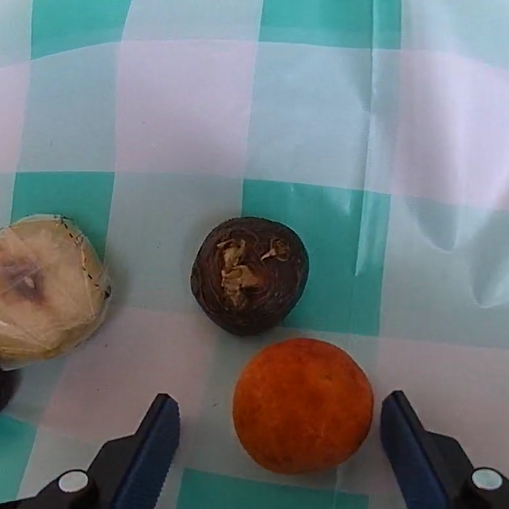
Prompt: Planning a pinch grasp on the large round orange: how wide is it?
Response: I'd put it at 3.7cm.

